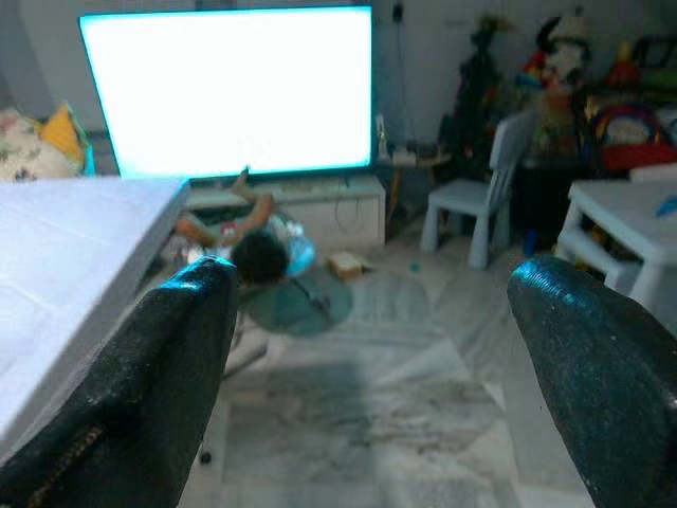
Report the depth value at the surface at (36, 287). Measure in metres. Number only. 0.438
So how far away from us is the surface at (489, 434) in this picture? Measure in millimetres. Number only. 1044
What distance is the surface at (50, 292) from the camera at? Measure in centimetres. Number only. 42.9
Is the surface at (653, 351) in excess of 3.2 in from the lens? No.
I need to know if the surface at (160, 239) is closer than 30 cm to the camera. No.
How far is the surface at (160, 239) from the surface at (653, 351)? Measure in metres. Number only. 0.617
